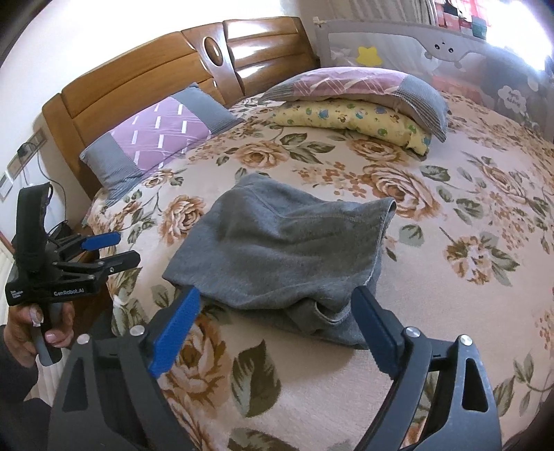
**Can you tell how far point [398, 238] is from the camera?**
approximately 28.5 cm

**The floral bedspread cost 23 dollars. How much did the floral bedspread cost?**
23 dollars

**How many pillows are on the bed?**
There are three pillows on the bed.

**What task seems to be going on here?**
Handling or folding laundry on a bed

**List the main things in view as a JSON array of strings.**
["pillows", "floral bedspread", "dark grey cloth item", "brown headboard", "black gripper jaws", "black handheld device", "hand"]

